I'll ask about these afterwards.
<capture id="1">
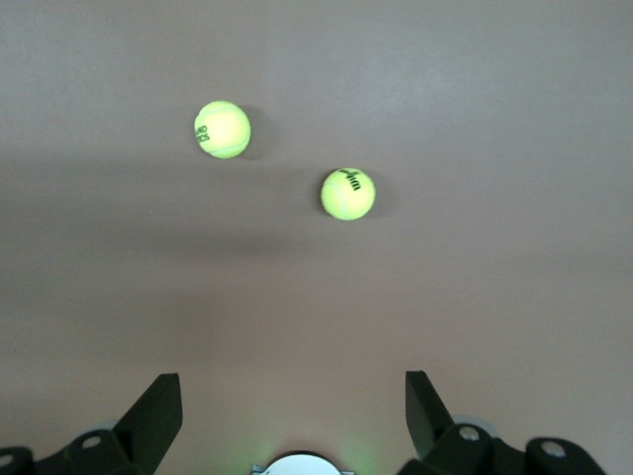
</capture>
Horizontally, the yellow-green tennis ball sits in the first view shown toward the left.
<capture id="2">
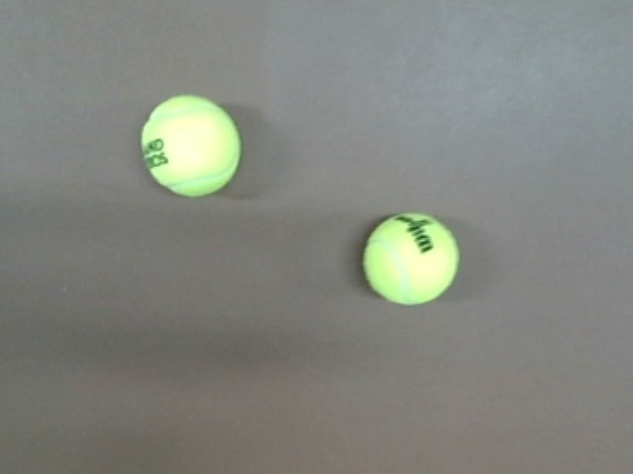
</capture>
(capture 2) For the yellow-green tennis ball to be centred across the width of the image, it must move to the right.
